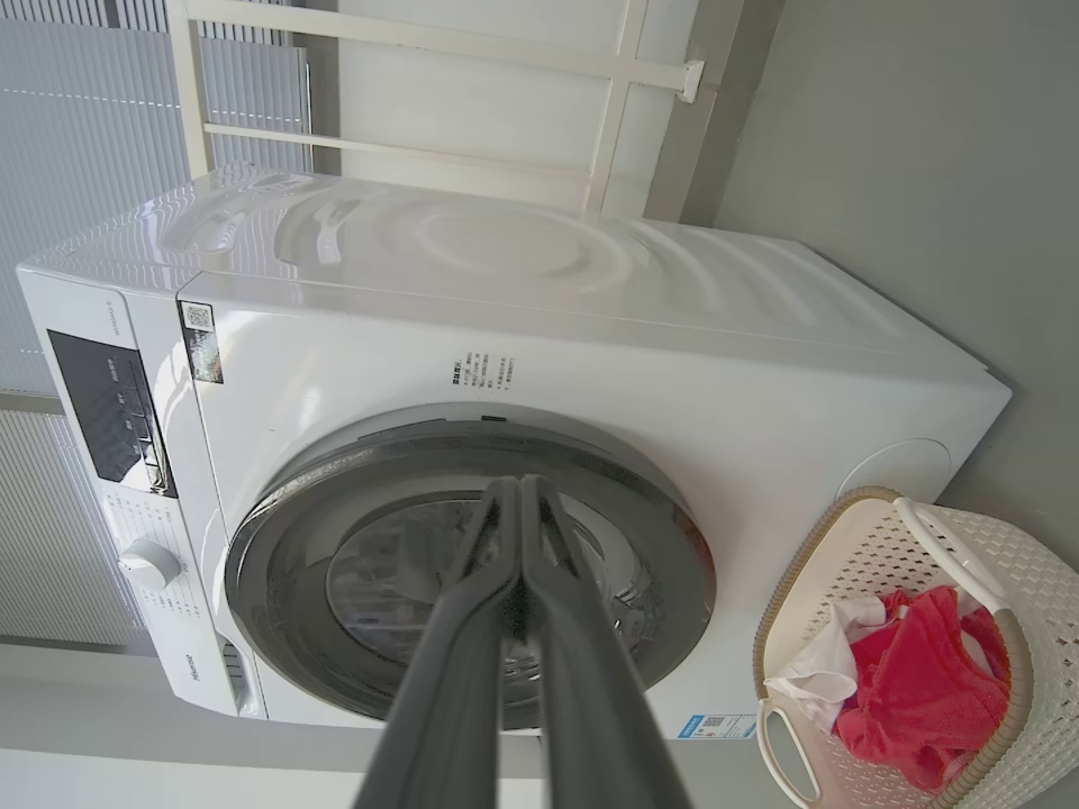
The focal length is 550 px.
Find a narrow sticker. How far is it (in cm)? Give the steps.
Pixel: (200, 339)
Edge pixels: (194, 302), (206, 381)
Span in the image = √((206 - 194)² + (381 - 302)²) = 80 px
True span ≈ 6.2 cm
Depth = focal length · true span / span in the image = 550 · 6.2 / 80 = 42.6 cm
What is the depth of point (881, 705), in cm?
40.8
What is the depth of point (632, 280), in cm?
53.4
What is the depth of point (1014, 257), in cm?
46.4
